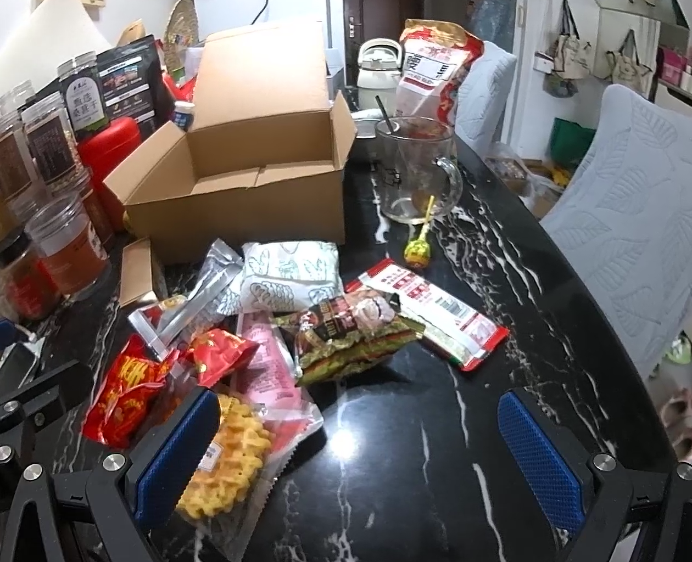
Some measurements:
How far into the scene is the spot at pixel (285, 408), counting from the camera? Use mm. 215 millimeters
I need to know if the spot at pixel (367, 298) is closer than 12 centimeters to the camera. No
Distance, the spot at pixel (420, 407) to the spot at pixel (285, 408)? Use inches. 3.7 inches
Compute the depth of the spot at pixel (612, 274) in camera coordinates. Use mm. 497 millimeters
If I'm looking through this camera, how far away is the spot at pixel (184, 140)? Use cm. 45.8 centimeters
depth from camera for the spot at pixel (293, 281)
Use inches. 10.9 inches
